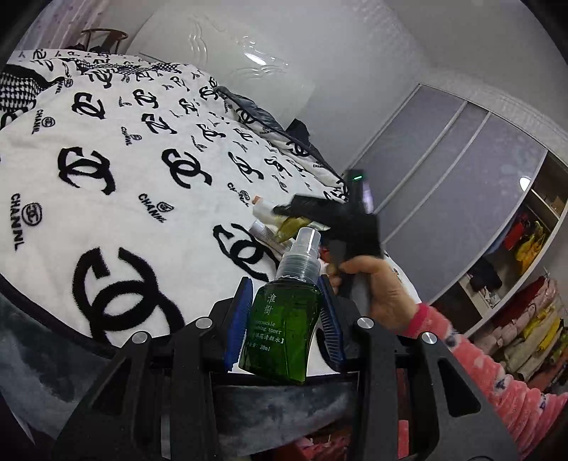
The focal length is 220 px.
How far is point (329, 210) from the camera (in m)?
0.26
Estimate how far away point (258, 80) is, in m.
1.62
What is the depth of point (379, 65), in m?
1.84
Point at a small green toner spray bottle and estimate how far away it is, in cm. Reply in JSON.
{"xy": [284, 312], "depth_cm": 9.3}
